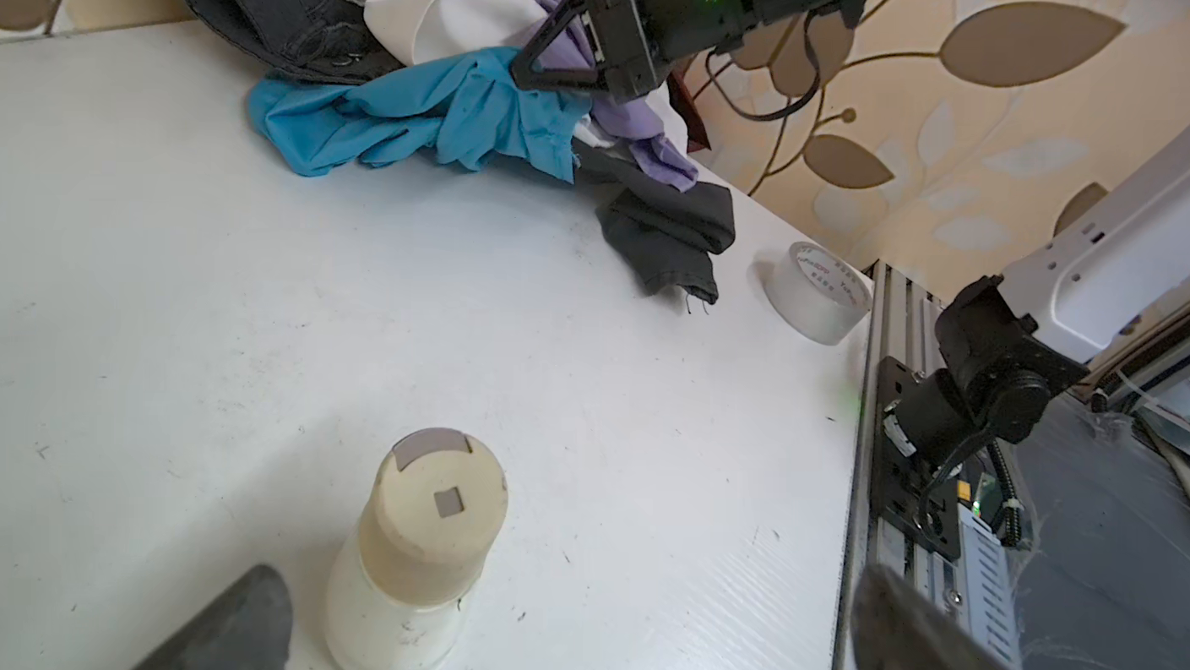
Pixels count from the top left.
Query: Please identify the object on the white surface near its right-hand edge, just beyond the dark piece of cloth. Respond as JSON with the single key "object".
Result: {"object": "roll of tape"}
Query: Camera-to-tape roll at (822, 291) range?
Result: About 0.544 meters
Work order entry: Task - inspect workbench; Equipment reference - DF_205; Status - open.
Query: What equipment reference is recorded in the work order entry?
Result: The equipment reference recorded in the work order entry is DF_205.
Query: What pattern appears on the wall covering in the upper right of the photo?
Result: The wall covering bears a pattern of leaves on curving stems.
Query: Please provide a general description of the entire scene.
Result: The photo shows a white work surface with a pile of crumpled fabrics in several colours near the top and a cream-coloured, bottle-like object standing in the lower left part. A black robotic gripper is positioned at the fabrics, and further mechanical equipment is mounted on a metal rail along the right side. A roll of tape rests near the right edge of the surface, and a decorated wall is visible behind it.
Query: Quick check: width of the tape roll at (822, 291)?
Result: About 0.094 meters
